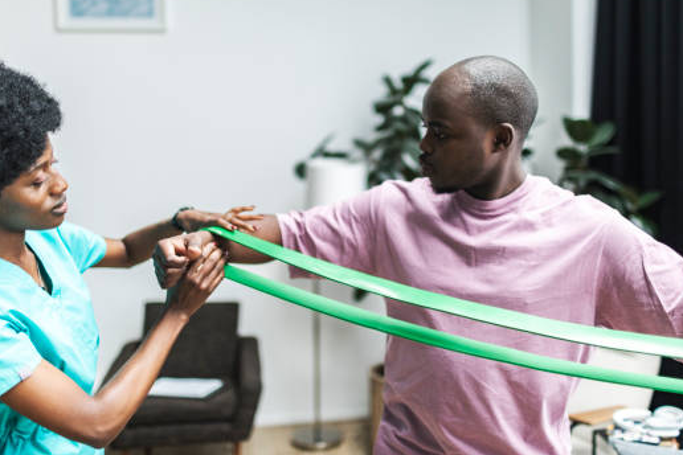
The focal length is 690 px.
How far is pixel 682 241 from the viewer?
3.22 m

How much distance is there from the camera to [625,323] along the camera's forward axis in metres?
1.28

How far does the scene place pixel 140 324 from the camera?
3924 mm

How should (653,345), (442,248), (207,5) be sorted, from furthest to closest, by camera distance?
(207,5)
(442,248)
(653,345)

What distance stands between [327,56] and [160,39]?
939mm

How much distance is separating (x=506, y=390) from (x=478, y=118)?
50cm

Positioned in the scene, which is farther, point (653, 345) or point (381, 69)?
point (381, 69)

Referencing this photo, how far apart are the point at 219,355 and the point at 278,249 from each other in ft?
7.78

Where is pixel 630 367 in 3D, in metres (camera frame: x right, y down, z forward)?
(1.30, 0.63, 3.08)

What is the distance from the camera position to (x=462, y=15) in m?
4.15

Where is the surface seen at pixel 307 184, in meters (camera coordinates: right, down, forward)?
(-0.17, -0.22, 3.55)

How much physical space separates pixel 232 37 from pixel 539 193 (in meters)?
2.92

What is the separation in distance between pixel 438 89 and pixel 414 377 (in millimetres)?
544

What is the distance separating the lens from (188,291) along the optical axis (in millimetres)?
1268

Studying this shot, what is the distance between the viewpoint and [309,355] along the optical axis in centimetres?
413

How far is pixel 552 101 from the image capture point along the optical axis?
4.01m

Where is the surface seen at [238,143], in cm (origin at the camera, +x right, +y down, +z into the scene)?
(-59, -48, 394)

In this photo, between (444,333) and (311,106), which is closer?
(444,333)

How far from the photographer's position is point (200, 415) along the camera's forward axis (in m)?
3.14

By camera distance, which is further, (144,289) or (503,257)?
(144,289)

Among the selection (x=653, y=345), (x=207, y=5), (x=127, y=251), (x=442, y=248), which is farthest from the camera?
(x=207, y=5)

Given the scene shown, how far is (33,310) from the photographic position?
3.99 feet

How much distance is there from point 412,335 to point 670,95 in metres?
2.58
